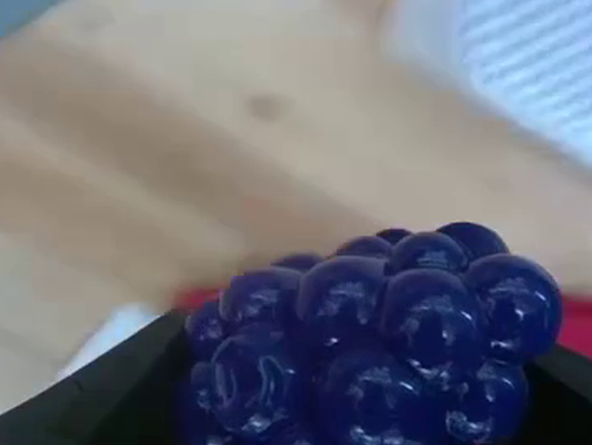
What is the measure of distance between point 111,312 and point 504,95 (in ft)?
0.678

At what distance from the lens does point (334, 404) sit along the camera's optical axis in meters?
0.073

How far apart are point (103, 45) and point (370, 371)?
18.8cm

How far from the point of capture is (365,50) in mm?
234

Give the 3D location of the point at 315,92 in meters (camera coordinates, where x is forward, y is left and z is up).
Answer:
(0.235, -0.008, 0.056)

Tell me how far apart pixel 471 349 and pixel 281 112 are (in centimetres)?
17.6

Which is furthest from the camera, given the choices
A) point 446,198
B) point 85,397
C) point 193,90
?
point 446,198

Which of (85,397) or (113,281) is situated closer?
(85,397)

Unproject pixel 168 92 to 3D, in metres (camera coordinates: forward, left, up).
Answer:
(0.223, 0.054, 0.054)

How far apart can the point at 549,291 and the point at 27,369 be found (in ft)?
0.782

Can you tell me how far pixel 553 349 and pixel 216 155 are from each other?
0.176m

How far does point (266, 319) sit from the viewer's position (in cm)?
8.4

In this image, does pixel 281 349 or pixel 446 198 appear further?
pixel 446 198

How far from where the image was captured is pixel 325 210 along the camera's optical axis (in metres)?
0.251

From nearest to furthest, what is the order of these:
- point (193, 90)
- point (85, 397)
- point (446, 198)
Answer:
point (85, 397) → point (193, 90) → point (446, 198)

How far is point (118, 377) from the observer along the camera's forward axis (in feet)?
0.235

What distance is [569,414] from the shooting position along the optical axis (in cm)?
7.1

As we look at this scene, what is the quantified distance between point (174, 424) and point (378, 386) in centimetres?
3.6

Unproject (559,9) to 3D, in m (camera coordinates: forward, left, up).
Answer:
(0.244, -0.117, 0.095)

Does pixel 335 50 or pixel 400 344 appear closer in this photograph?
pixel 400 344

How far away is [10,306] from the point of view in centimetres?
23.4

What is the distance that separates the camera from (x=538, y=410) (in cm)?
7.8

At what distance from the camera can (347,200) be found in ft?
0.825
